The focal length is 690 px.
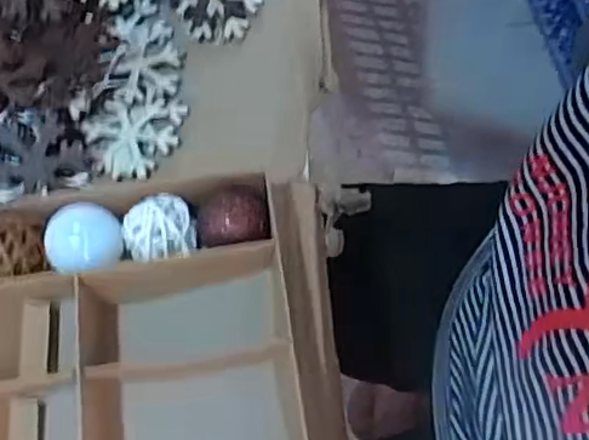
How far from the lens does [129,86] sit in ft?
1.383

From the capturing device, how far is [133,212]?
1.200 feet

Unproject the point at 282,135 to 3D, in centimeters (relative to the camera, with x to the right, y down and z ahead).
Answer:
(-0.7, -5.2, 42.8)

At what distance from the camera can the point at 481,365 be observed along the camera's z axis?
38.8 centimetres

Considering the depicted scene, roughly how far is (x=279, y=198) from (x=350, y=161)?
81.6cm

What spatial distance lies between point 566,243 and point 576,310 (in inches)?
1.13

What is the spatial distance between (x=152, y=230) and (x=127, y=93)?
105 millimetres

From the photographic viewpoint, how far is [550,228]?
0.300m

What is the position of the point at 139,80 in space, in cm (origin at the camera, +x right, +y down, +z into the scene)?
(-9.4, -8.5, 42.7)

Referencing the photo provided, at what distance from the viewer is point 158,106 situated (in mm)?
420

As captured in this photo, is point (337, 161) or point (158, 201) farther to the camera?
point (337, 161)

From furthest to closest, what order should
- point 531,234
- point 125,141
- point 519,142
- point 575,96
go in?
1. point 519,142
2. point 125,141
3. point 531,234
4. point 575,96

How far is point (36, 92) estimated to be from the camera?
0.389m

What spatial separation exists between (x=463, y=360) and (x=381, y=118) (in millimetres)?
865

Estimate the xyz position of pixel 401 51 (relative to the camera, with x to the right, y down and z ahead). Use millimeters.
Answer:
(200, -315, 1284)

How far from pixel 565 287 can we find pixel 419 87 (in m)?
1.007

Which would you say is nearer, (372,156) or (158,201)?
(158,201)

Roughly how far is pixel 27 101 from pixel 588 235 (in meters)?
0.299

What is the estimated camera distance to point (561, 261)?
0.289 m

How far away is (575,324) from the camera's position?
282mm

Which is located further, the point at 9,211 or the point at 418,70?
the point at 418,70

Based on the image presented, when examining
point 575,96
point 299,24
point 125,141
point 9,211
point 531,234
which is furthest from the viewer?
point 299,24

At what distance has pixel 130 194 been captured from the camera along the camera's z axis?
374mm
